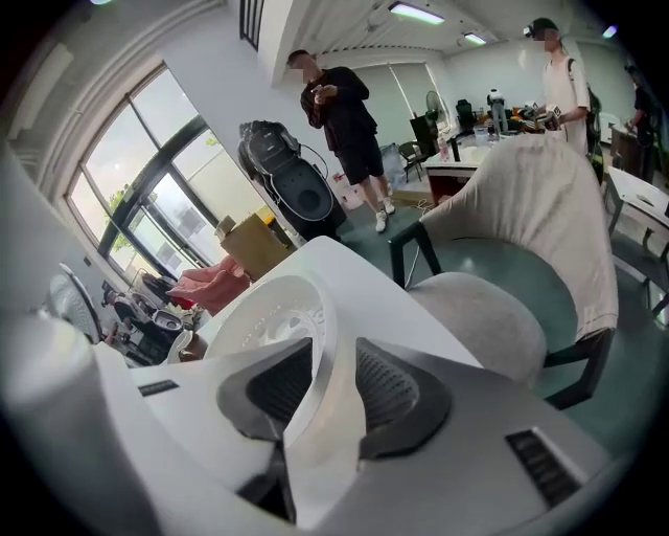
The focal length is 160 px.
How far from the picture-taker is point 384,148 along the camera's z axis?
229.7cm

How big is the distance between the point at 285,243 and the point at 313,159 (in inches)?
58.01

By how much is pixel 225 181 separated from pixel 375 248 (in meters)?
2.677

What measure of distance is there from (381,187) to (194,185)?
9.682ft

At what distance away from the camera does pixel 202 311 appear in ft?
8.665

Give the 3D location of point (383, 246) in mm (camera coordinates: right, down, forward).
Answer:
(442, -144, 1408)

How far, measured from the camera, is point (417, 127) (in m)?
2.477

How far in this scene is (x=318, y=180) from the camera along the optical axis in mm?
1055

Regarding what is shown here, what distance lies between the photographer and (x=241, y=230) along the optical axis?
1531 millimetres

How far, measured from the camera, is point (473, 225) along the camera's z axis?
1.117 feet

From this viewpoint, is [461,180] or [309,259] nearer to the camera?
[309,259]

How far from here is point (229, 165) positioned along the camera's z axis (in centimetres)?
212.3

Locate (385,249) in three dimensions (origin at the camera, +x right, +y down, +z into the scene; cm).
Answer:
(44.9, -11.2, 136.8)

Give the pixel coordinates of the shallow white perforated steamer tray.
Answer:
(274, 315)

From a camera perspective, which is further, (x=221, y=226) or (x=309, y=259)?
(x=221, y=226)

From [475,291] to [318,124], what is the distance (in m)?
1.577

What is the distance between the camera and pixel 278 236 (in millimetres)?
2426

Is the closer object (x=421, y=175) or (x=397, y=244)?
(x=397, y=244)
